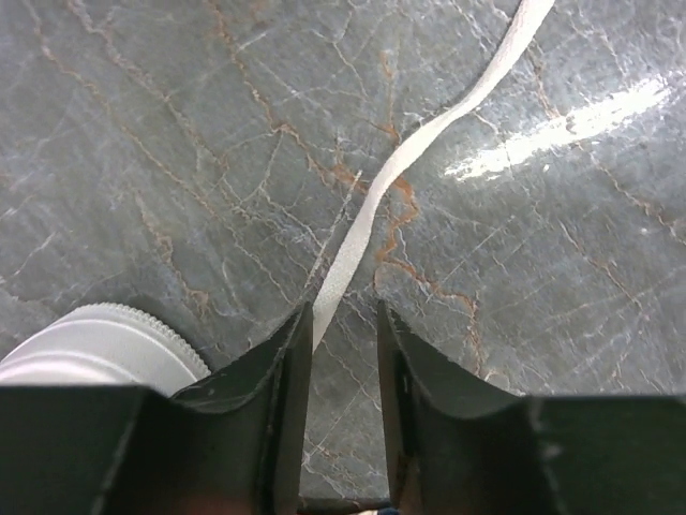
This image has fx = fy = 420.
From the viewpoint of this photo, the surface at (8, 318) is 0.165m away.
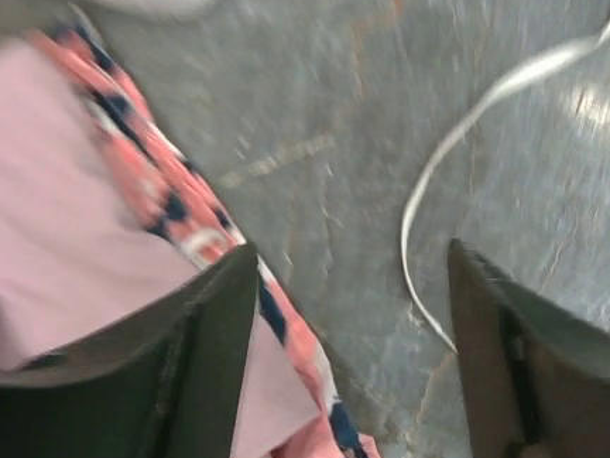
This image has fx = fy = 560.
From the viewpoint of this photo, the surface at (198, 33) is 0.317m away.
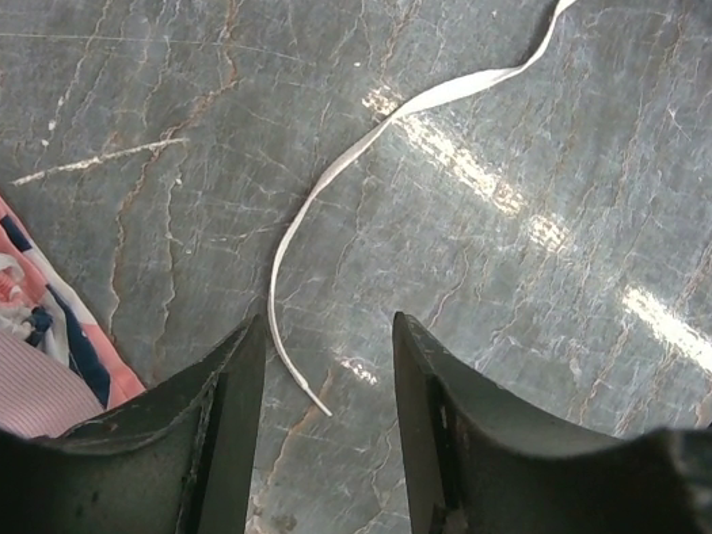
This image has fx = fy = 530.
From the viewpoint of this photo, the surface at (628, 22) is 0.238m away.
